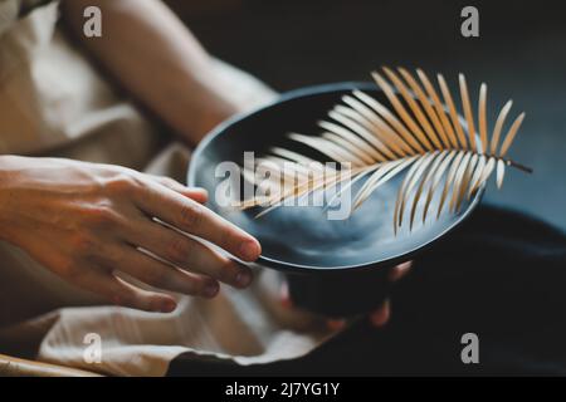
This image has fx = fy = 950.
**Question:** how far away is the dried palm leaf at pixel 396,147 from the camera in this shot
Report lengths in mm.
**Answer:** 622 mm

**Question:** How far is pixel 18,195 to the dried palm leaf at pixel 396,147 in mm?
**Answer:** 244 mm

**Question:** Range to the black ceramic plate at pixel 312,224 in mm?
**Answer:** 639 mm

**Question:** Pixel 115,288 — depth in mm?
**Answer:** 598 mm

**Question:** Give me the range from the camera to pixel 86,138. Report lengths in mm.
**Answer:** 721 mm

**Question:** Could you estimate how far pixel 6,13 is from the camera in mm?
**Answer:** 677 mm

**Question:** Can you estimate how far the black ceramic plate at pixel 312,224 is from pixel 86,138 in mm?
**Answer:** 199 mm

